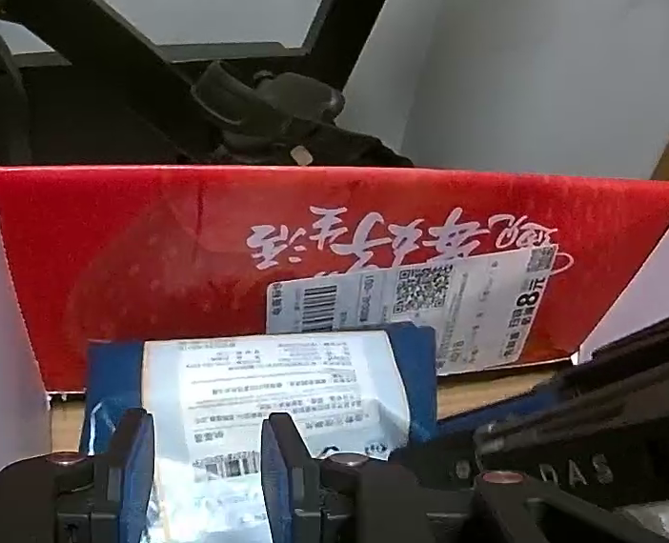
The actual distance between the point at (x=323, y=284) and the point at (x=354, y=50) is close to 589 mm.
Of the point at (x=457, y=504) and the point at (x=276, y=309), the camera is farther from the point at (x=276, y=309).
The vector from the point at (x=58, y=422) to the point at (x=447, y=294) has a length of 175 mm.
